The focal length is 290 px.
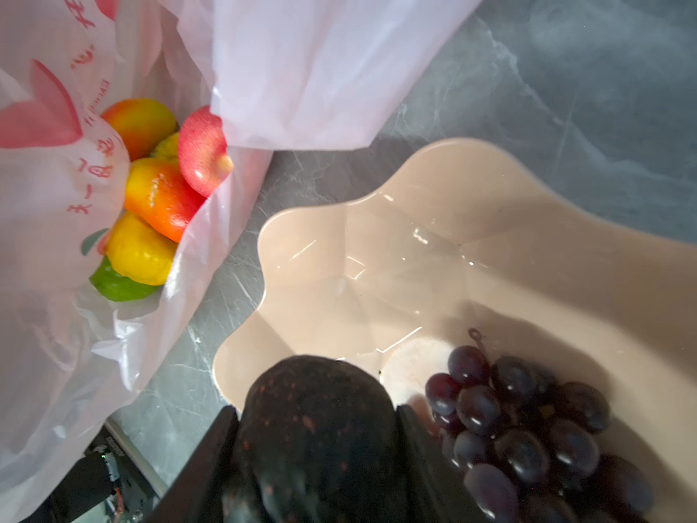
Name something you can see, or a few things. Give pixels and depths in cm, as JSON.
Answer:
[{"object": "peach scalloped bowl", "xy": [505, 217], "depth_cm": 12.3}, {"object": "dark avocado", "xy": [314, 421], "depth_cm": 7.2}, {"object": "orange-red fruit", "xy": [160, 194], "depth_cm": 20.3}, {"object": "red apple", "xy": [202, 149], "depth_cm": 18.3}]

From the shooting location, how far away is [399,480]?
7.5 cm

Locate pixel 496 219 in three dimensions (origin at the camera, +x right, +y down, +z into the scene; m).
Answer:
(0.060, -0.016, 0.126)

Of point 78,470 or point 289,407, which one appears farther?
point 78,470

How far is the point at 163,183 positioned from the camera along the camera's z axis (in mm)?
203

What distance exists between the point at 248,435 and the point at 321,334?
12.4 cm

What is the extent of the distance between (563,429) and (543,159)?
116 millimetres

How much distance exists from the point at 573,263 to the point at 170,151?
0.902ft

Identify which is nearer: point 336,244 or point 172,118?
point 336,244

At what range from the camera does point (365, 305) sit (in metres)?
0.191

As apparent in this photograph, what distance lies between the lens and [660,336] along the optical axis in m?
0.112

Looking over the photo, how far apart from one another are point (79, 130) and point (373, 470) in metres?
0.226

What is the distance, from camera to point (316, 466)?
6.6cm

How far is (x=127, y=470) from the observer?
0.383m

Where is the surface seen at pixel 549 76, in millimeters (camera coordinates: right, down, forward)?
(100, -87, 153)

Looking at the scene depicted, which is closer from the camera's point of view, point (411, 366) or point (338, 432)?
point (338, 432)

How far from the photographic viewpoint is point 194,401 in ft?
1.021

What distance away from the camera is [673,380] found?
115 millimetres
